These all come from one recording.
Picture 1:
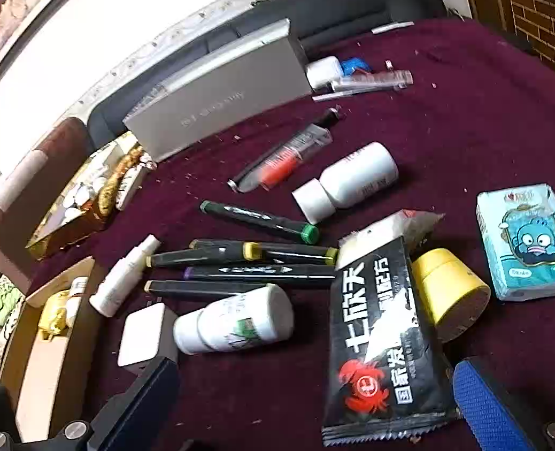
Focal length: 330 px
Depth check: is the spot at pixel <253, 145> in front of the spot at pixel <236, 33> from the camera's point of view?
Yes

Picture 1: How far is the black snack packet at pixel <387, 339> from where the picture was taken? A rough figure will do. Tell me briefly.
Somewhere near 134 millimeters.

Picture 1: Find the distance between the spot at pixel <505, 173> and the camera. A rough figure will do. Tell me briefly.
207 millimeters.

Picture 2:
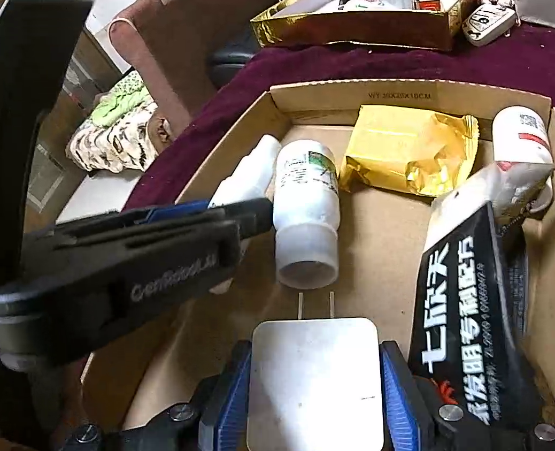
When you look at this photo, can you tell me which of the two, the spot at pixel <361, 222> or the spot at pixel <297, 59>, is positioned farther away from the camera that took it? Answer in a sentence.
I'd go with the spot at pixel <297, 59>.

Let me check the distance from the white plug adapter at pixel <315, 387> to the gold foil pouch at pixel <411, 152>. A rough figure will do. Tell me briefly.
Around 126 millimeters, point to point.

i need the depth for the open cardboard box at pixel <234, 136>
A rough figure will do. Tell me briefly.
Around 226 millimeters.

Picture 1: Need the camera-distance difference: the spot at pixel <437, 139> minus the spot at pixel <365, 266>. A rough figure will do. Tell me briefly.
106 millimeters.

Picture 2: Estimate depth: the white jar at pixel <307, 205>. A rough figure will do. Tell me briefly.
Estimated at 152 millimeters.

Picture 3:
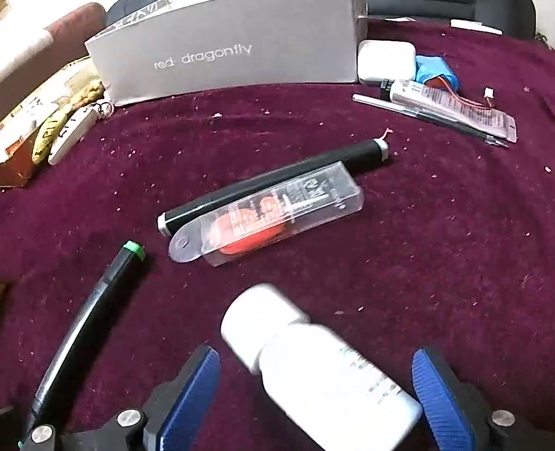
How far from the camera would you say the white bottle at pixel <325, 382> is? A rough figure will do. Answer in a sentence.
It's 93 millimeters away.

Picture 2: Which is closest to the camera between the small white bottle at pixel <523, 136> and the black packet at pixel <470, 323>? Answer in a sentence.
The nearer one is the black packet.

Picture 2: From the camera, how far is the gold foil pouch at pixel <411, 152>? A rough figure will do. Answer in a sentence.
Its depth is about 161 millimeters.

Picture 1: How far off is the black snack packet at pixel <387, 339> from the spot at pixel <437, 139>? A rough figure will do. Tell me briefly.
Around 208 millimeters.

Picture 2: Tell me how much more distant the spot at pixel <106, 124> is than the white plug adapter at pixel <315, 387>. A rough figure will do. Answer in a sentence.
It's 1705 millimeters deeper.

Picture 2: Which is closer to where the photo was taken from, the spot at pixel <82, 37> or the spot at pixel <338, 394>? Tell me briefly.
The spot at pixel <338, 394>, I think.

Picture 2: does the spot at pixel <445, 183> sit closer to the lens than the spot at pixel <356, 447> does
No

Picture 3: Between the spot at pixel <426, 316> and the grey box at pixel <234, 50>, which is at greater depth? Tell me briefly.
Farther: the grey box at pixel <234, 50>

